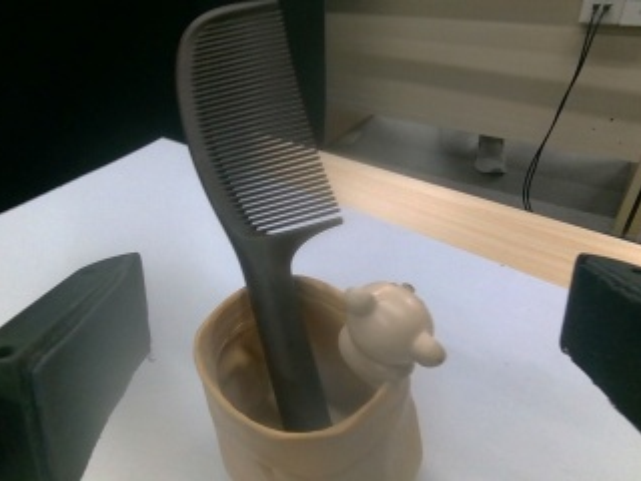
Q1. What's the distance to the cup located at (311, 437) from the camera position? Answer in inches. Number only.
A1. 4.9

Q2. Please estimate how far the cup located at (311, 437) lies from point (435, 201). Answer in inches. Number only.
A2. 11.9

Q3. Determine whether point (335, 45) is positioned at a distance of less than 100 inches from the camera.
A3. yes

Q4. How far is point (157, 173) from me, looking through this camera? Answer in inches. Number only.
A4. 17.2

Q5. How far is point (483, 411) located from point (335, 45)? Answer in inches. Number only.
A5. 62.5

